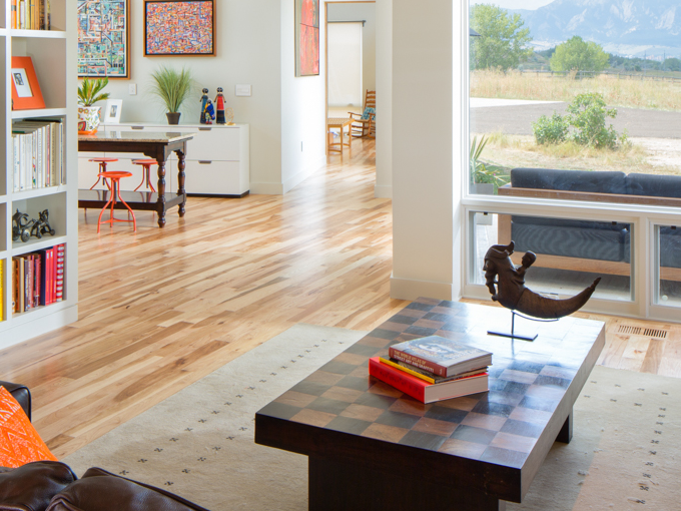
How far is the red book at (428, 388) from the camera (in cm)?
258.0
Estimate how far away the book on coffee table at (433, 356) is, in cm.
264.3
